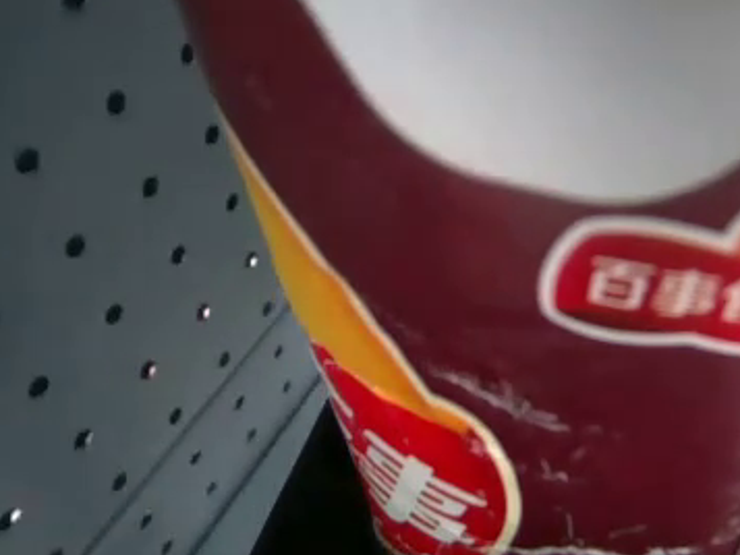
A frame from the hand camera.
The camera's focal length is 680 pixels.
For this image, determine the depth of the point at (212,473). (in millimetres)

The depth is 254 millimetres.

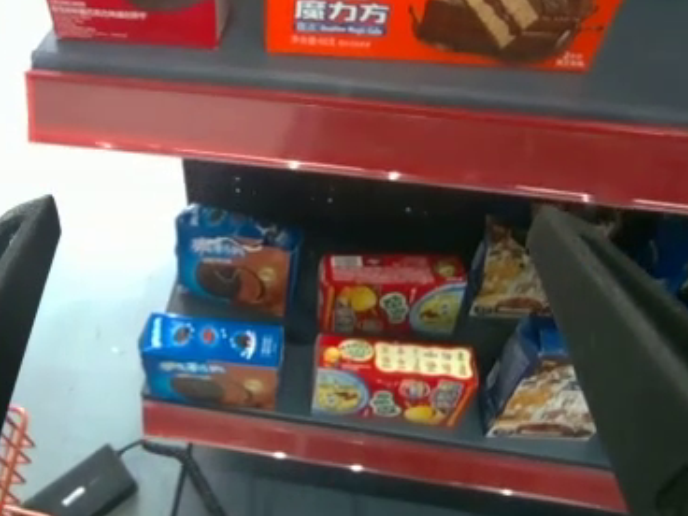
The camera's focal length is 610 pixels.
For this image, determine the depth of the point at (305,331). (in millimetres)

The depth is 710 millimetres.

